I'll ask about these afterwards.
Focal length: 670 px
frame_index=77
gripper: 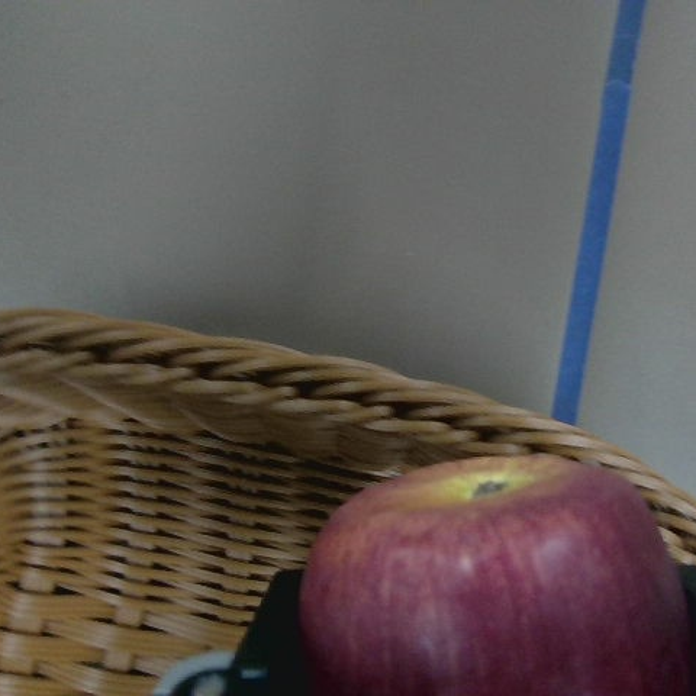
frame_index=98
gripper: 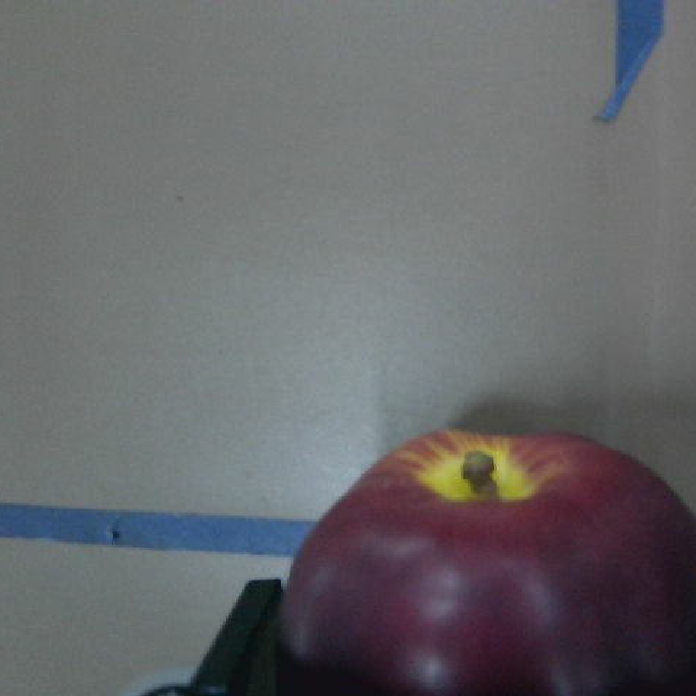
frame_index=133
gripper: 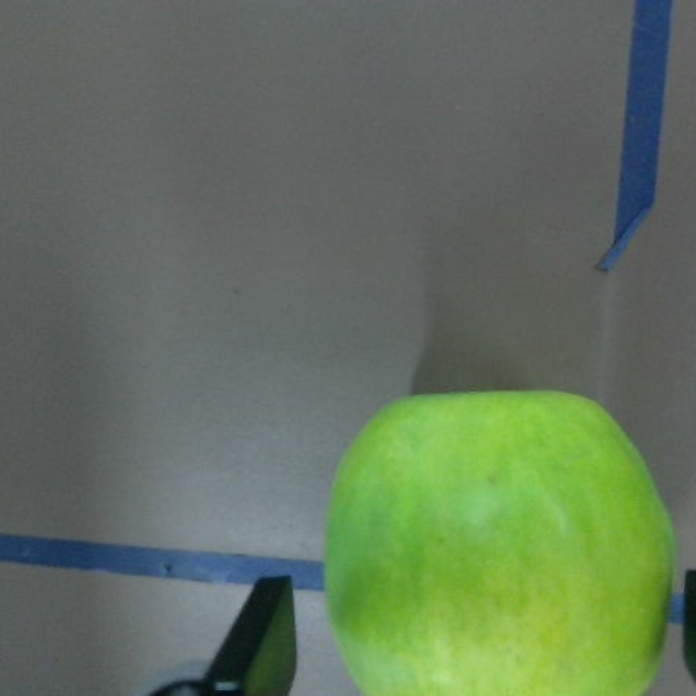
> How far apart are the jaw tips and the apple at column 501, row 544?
Approximately 3.0 cm
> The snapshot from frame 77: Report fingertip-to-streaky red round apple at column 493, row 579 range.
Approximately 3.3 cm
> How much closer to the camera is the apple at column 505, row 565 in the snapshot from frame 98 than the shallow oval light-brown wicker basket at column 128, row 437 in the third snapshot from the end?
11.0 cm
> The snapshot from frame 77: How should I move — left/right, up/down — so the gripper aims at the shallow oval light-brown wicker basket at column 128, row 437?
Left 11.2 cm; up 2.2 cm
